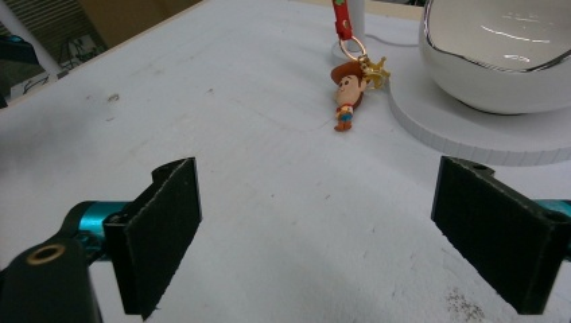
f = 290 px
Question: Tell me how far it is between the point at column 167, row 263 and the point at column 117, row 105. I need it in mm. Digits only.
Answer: 386

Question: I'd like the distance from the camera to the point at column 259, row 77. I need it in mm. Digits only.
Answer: 362

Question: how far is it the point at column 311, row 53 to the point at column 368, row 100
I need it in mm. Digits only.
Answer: 126

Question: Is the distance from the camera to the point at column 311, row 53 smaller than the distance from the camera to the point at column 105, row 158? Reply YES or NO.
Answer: NO.

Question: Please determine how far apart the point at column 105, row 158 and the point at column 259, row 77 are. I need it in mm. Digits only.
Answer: 198

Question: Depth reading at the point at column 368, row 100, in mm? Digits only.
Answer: 288

